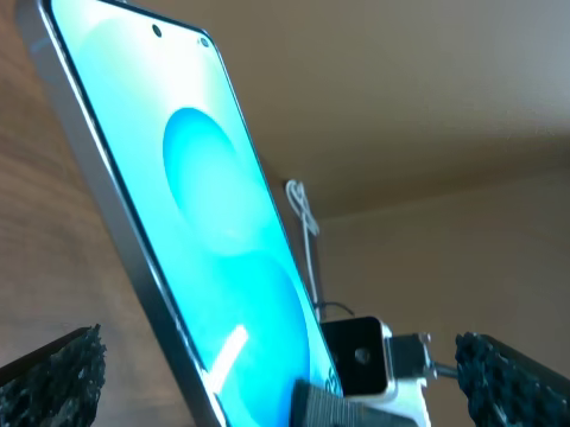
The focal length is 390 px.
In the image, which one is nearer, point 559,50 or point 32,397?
point 32,397

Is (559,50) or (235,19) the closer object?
(235,19)

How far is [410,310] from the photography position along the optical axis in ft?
2.744

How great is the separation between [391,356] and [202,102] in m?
0.160

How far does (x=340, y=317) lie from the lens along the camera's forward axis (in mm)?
878

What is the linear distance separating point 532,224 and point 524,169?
125 millimetres

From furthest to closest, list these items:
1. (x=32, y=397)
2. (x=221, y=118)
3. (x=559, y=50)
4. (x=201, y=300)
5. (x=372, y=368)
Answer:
(x=559, y=50) > (x=372, y=368) > (x=221, y=118) > (x=201, y=300) > (x=32, y=397)

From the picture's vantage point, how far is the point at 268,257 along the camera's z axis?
0.418 feet

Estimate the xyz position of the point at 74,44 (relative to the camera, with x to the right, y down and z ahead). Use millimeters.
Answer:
(-41, -33, 75)

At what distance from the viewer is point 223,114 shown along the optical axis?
122mm

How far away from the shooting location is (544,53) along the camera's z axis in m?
0.549

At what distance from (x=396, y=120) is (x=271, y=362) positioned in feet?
1.974

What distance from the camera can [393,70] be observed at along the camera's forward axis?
21.36 inches

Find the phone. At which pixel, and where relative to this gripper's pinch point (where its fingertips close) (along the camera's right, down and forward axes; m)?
(217, 225), offset (-0.019, -0.031, 0.010)

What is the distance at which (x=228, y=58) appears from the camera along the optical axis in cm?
48.8

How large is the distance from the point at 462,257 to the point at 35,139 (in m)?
0.819

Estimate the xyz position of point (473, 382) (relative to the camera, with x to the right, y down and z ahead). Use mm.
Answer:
(47, 42, 94)

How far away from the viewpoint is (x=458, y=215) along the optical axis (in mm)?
872
